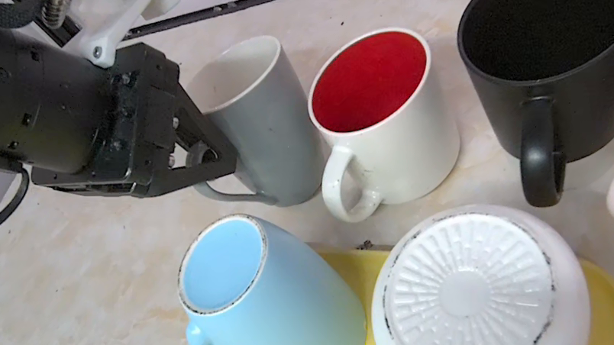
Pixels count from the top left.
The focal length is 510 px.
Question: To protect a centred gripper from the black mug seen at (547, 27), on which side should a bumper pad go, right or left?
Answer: Right

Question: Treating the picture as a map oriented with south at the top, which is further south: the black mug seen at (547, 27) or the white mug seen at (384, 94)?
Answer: The black mug

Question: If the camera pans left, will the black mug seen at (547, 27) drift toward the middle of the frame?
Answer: No

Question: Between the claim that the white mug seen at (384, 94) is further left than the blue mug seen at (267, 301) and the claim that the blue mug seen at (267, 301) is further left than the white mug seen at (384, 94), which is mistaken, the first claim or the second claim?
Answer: The first claim

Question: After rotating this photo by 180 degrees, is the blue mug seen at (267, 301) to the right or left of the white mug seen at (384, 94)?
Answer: Right

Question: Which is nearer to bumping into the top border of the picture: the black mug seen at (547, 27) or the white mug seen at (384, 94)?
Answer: The black mug

